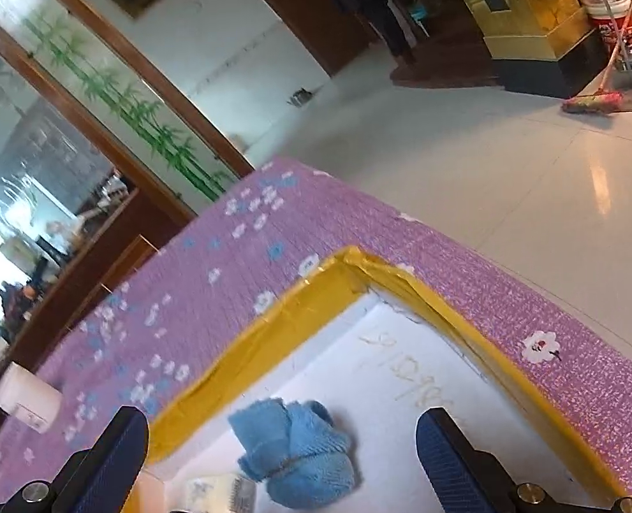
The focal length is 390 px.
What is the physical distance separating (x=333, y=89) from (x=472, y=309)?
14.228 feet

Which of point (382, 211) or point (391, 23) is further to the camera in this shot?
point (391, 23)

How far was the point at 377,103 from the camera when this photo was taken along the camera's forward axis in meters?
2.94

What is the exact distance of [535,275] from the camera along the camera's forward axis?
1.07 m

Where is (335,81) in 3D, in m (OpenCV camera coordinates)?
(0.258, -2.075, 4.325)

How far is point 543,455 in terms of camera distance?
11.6 centimetres

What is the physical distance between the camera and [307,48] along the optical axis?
4365mm

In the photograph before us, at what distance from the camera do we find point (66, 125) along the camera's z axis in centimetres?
105.4

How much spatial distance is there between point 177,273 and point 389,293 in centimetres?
42.1

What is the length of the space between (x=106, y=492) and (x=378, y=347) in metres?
0.17

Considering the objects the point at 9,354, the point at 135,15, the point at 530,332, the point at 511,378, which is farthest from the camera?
the point at 135,15

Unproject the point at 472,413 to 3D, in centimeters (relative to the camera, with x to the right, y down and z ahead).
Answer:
(6.9, 6.6, 15.0)

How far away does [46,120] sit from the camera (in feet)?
3.39

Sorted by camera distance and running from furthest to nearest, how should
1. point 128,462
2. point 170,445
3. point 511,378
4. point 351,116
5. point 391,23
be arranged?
1. point 351,116
2. point 391,23
3. point 170,445
4. point 511,378
5. point 128,462

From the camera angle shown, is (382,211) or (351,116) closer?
(382,211)

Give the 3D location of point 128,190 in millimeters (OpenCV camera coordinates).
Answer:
(-582, -222, 1125)

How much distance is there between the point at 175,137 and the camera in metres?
1.25

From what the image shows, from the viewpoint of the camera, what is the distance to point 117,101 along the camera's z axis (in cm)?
112.1

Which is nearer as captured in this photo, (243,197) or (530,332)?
(530,332)

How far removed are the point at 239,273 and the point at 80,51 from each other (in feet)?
3.81

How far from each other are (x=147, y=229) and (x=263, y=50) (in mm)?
3858

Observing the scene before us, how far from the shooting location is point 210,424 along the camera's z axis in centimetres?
24.3

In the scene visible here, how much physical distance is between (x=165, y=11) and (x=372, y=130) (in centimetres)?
297.2
